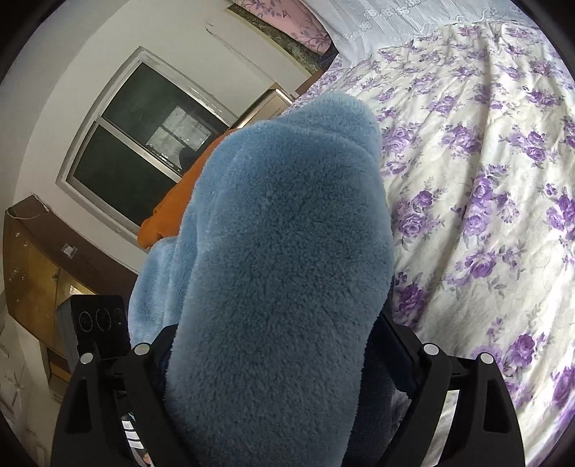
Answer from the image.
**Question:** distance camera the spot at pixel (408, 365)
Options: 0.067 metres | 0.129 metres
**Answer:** 0.067 metres

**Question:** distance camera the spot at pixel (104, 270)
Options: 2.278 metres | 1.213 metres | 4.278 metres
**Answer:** 1.213 metres

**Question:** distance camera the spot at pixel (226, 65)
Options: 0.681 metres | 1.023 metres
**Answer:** 1.023 metres

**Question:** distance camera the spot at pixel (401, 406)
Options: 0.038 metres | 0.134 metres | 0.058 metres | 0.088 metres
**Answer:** 0.088 metres

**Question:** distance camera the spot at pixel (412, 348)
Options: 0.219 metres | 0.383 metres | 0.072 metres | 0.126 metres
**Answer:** 0.072 metres

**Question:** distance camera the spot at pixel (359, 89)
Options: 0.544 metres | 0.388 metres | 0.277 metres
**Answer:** 0.388 metres

